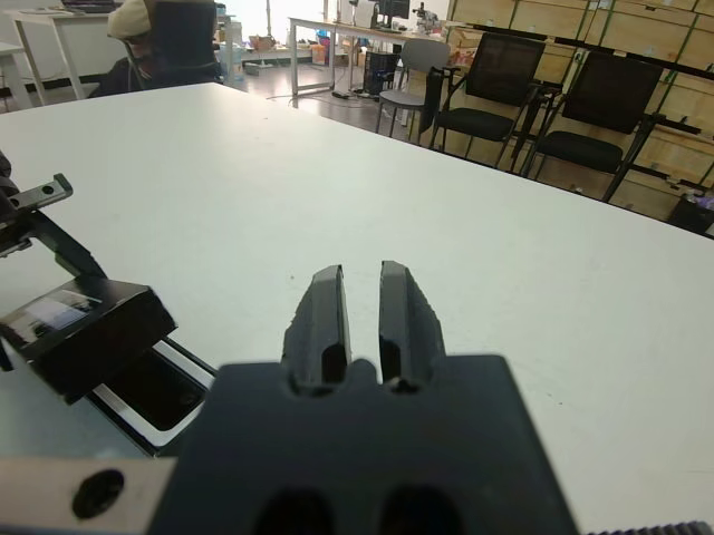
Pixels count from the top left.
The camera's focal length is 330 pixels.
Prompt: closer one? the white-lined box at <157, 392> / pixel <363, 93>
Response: white-lined box at <157, 392>

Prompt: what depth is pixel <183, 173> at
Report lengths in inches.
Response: 17.2

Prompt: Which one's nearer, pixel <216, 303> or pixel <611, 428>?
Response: pixel <611, 428>

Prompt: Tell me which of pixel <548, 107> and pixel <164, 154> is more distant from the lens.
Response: pixel <548, 107>

